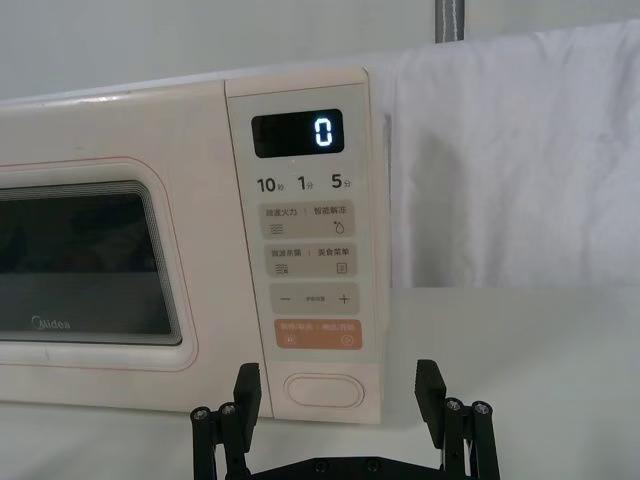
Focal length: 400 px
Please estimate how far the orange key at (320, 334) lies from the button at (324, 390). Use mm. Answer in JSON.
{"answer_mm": 46}

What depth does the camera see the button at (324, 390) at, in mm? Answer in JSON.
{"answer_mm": 276}

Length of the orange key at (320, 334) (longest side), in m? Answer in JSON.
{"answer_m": 0.057}

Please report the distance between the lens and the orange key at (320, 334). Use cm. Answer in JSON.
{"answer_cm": 26.1}

